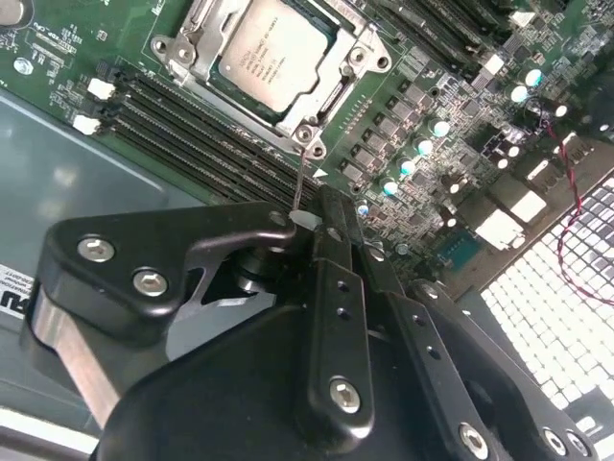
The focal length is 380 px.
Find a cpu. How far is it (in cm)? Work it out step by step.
Pixel: (264, 53)
Edges: (237, 29), (315, 83)
Size in pixels = sqrt((315 - 237)^2 + (83 - 29)^2) = 95 px
Actual size: about 4.5 cm
Distance = focal length * actual size / size in pixels = 380 * 4.5 / 95 = 18.0 cm
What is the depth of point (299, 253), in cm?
11.5
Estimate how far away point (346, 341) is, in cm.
7.5
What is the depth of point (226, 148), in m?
0.212
